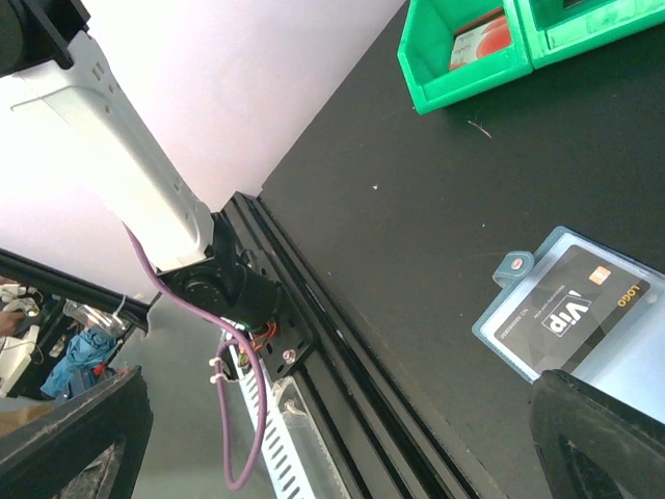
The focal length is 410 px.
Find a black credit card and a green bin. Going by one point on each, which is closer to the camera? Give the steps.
Black credit card: at (576, 304), depth: about 26.3 cm
Green bin: at (432, 25), depth: about 46.8 cm
Depths: 26.3 < 46.8
Answer: black credit card
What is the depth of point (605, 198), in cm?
29.2
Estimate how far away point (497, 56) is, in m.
0.373
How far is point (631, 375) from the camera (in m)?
0.226
